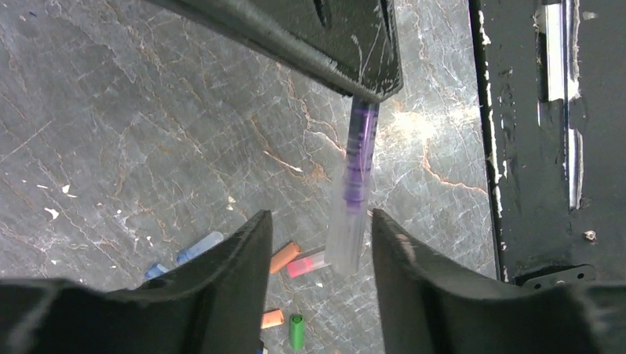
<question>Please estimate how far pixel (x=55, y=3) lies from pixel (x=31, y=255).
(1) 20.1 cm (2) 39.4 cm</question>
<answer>(1)</answer>
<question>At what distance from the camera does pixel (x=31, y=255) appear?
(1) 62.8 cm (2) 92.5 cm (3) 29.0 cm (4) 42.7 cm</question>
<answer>(3)</answer>
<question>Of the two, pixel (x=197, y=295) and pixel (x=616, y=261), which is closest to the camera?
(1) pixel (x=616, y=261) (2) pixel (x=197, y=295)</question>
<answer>(2)</answer>
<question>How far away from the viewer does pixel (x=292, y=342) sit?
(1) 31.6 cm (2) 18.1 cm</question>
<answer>(1)</answer>
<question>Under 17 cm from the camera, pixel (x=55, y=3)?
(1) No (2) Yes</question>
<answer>(1)</answer>
